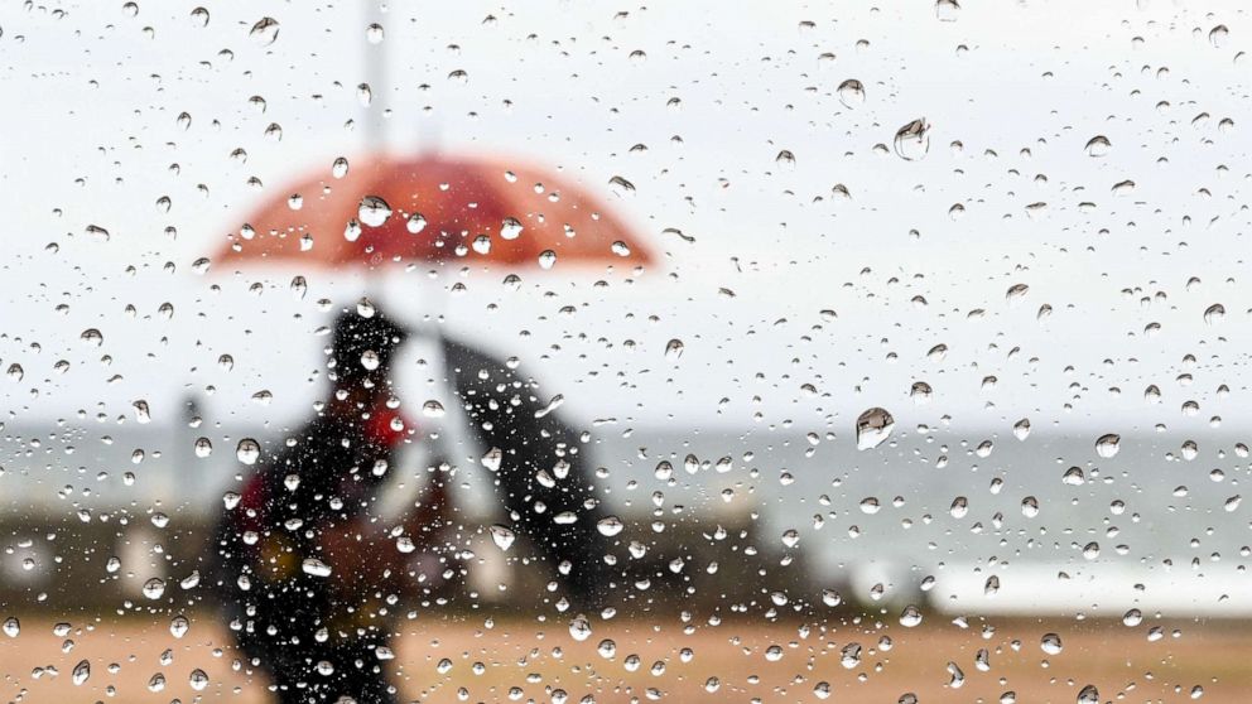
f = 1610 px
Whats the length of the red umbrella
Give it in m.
0.94 m
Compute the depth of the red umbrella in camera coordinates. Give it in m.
3.80 m
